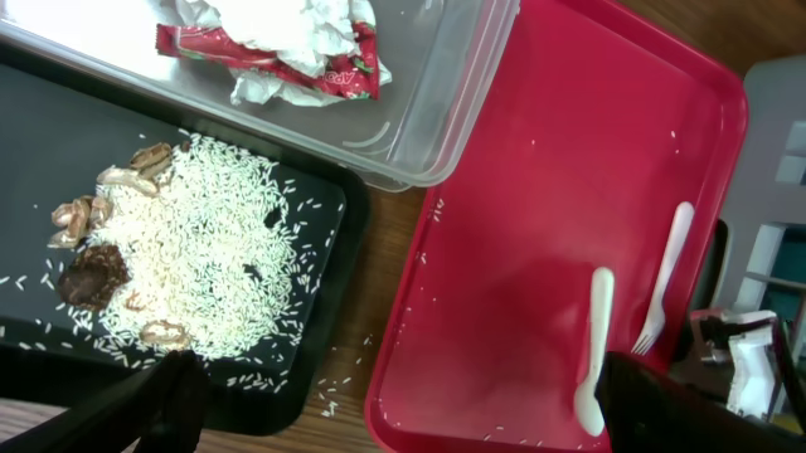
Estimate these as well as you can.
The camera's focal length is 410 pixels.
Work out how far left or right the trays at column 435, row 365 is from the claw. Reply in plain English.
Answer: Maybe 1.0 inches to the right.
In gripper-forward terms, how far away is the black tray at column 326, row 227 from the tips? Reply in plain English.
Answer: Something like 7.9 inches.
What forward advance puts the fingertips level with the trays at column 435, row 365? Reply in plain English.
Answer: Around 7.3 inches to go.
Measure the sideways offset of the black tray at column 326, row 227 from the jaws. Reply in plain English.
Answer: About 2.3 inches to the left.
